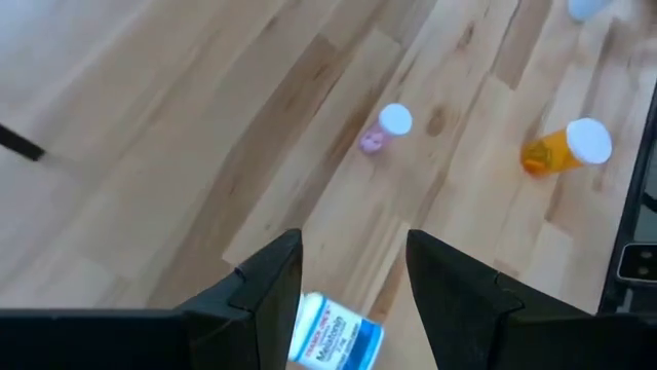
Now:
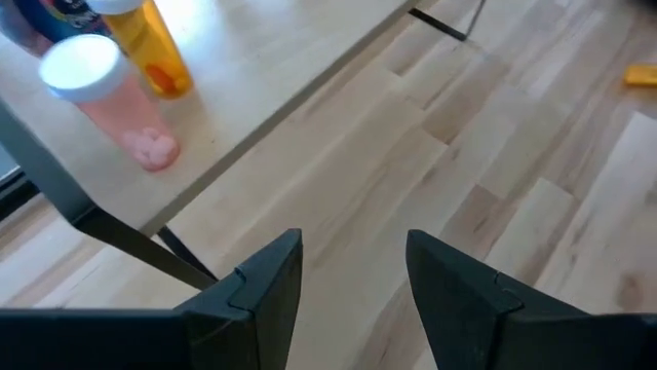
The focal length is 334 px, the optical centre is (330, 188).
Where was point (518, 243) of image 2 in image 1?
[352, 87]
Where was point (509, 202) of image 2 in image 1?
[346, 51]
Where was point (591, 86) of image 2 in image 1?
out of view
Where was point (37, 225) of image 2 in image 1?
out of view
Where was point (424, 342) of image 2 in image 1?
[268, 178]
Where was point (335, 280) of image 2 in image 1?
[174, 131]
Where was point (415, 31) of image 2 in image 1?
out of view
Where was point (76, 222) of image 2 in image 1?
out of view
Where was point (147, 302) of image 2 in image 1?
out of view
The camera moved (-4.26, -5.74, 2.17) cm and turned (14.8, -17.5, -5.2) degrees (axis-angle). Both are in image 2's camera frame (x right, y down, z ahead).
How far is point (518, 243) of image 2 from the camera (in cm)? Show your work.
Same point in image 1: (352, 87)
Lens distortion: small
Without the rotation = (352, 87) rotated by (-14.8, 17.5, 5.2) degrees = (463, 180)
Parallax in y = 180 - 243 = -63 px
Pixels from centre = 180 - 188 = -8 px
Depth = (focal length · move down - pixels from centre · move ahead) / parallax = (334 · (-5.74) - (-8) · 2.17) / (-63) = (-1917.16 - (-17.36)) / (-63) = -1899.8 / (-63) = 30.2 cm
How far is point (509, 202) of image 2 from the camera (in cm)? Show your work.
Same point in image 1: (346, 51)
Lens distortion: small
Without the rotation = (346, 51) rotated by (-14.8, 17.5, 5.2) degrees = (457, 145)
Parallax in y = 145 - 202 = -57 px
Pixels from centre = 145 - 188 = -43 px
Depth = (focal length · move down - pixels from centre · move ahead) / parallax = (334 · (-5.74) - (-43) · 2.17) / (-57) = (-1917.16 - (-93.31)) / (-57) = -1823.85 / (-57) = 32.0 cm
